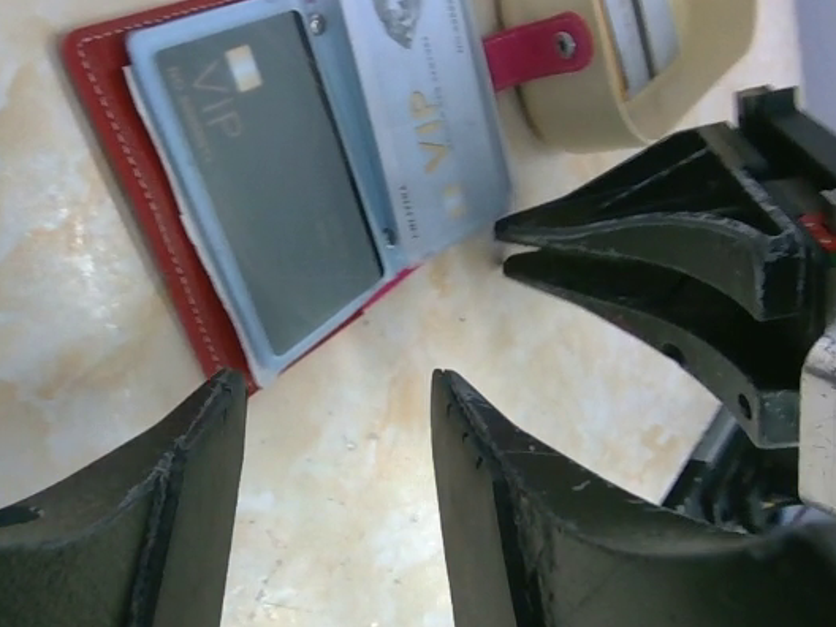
the dark grey VIP card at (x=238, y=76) approach depth from fingertips (inches): 3.1
end effector lateral offset to the dark grey VIP card (inches): 1.0 to the left
